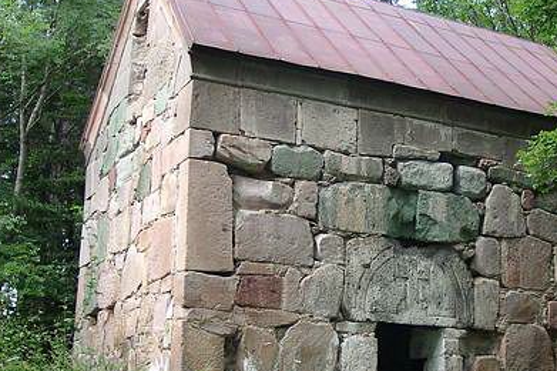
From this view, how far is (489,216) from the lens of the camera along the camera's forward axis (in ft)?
25.3

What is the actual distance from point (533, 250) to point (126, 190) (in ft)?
13.2

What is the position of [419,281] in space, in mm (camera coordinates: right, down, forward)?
(1222, 834, 7282)

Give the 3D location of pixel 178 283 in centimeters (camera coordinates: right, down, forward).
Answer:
(-76, 74, 652)

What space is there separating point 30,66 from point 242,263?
9.27 meters

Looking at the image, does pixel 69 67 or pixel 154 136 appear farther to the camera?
pixel 69 67

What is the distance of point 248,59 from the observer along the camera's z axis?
22.7 feet

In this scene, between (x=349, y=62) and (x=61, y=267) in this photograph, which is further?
(x=61, y=267)

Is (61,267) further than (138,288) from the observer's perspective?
Yes

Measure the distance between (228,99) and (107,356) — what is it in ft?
10.6

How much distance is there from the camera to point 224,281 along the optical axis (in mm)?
6568

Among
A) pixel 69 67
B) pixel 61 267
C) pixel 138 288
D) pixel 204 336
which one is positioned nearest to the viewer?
pixel 204 336

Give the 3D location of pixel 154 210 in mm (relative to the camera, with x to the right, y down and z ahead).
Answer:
(-1074, 219, 7500)

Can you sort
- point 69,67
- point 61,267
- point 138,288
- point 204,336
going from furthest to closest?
point 69,67 > point 61,267 > point 138,288 > point 204,336

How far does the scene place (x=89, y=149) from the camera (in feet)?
34.8

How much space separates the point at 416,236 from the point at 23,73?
9037mm

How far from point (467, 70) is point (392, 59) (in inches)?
40.9

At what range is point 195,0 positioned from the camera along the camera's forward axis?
25.1 feet

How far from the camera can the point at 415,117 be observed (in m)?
7.59

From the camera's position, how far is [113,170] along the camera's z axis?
365 inches

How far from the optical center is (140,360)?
297 inches

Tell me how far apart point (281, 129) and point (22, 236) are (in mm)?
7221

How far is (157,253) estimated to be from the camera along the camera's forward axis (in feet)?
23.7
